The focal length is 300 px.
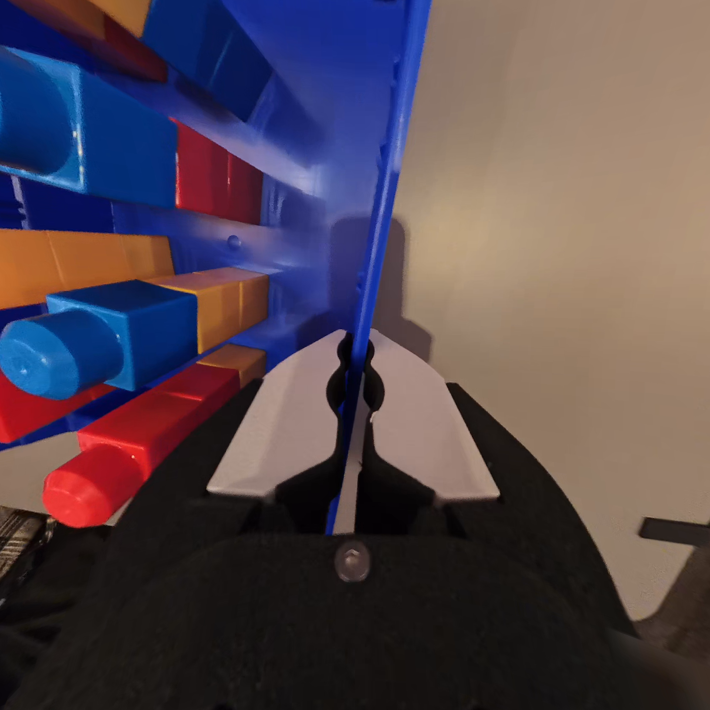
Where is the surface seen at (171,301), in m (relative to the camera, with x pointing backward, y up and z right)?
(-0.123, 0.022, -0.076)

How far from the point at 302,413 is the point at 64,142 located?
10.6 cm

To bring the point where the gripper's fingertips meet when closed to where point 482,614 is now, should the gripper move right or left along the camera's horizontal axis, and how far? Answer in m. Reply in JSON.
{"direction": "right", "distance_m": 0.019}

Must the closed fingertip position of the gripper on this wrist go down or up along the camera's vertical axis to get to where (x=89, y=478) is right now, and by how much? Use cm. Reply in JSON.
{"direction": "down", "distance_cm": 5.5}

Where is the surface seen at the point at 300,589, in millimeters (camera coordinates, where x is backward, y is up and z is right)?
(-46, -36, -8)

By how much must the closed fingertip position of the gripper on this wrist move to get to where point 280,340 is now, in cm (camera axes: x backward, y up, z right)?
(-6.0, 0.1, -5.1)

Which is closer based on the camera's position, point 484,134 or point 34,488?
point 484,134

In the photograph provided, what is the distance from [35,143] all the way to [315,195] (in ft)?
0.39

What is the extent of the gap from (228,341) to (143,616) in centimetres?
18.3

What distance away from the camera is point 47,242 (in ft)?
0.42

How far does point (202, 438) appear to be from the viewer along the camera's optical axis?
75 millimetres

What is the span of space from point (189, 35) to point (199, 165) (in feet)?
0.14

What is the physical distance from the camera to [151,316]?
0.379 ft

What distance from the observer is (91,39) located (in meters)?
0.12

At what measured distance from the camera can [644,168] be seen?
0.16 meters

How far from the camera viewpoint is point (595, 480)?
0.22 m

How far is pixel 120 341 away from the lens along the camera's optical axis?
110 millimetres

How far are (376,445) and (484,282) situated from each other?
153 millimetres

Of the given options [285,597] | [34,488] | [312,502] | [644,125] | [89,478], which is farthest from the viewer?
[34,488]

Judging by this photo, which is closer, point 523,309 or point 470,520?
point 470,520

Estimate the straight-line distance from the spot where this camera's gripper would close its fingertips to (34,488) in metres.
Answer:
0.43

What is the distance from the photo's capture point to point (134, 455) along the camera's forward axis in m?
0.12

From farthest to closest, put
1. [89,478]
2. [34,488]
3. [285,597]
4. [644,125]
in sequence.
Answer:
[34,488], [644,125], [89,478], [285,597]

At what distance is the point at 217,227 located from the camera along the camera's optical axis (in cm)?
18.5

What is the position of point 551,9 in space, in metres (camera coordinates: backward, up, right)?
(-0.142, 0.164, 0.093)

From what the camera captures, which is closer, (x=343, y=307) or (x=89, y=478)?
(x=89, y=478)

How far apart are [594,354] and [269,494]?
0.710ft
